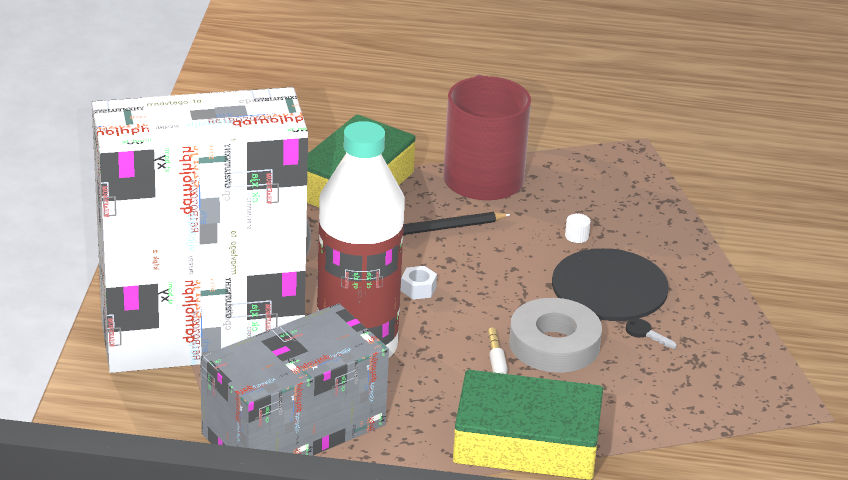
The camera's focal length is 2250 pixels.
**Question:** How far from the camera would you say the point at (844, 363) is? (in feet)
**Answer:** 5.8 feet

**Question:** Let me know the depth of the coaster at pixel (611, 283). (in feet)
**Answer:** 6.0 feet

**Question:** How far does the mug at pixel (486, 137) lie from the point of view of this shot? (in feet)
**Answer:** 6.2 feet

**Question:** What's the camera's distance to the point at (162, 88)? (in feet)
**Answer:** 11.7 feet

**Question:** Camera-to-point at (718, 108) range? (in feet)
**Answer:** 6.8 feet

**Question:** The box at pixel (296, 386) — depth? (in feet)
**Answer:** 5.2 feet

